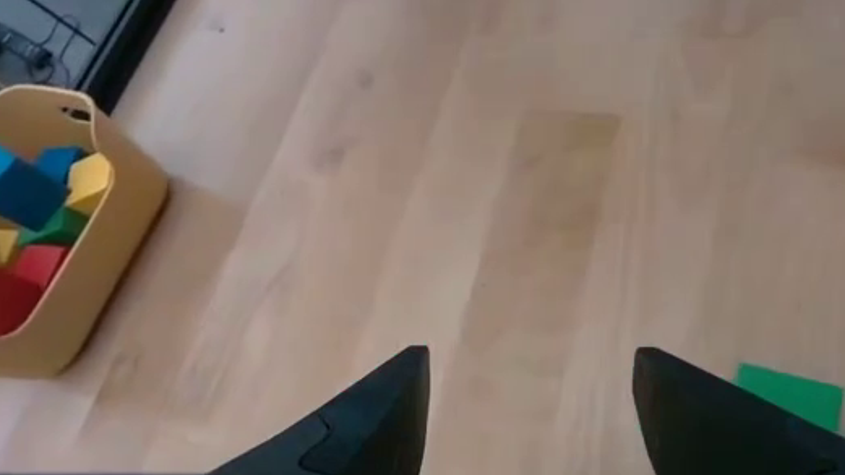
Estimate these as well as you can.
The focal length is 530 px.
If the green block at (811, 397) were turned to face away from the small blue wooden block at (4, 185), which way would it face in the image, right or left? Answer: Right.
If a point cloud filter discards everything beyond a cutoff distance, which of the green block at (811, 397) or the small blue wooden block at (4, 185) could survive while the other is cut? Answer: The green block.
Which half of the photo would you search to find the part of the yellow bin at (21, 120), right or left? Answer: Left.
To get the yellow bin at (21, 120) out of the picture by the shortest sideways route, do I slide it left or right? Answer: Left.
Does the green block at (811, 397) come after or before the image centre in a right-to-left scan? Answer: Before.
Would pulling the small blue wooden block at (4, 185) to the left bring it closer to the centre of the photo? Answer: No.
